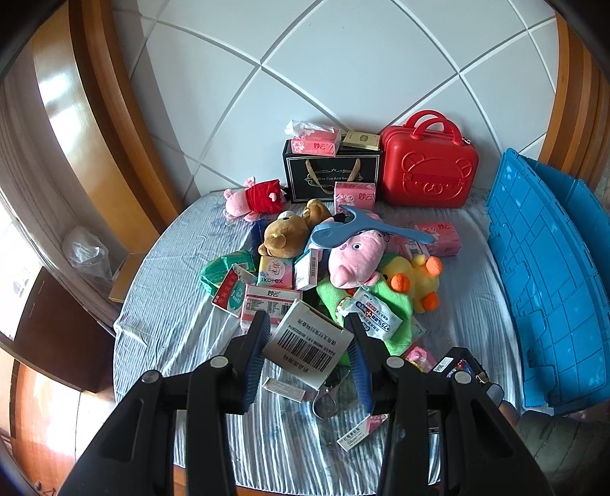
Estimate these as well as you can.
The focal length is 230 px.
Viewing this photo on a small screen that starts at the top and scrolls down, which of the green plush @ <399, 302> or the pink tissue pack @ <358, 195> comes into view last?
the green plush
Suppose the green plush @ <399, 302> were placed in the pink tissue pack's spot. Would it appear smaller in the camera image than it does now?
yes
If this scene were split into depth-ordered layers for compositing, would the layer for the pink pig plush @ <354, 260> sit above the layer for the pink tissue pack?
yes
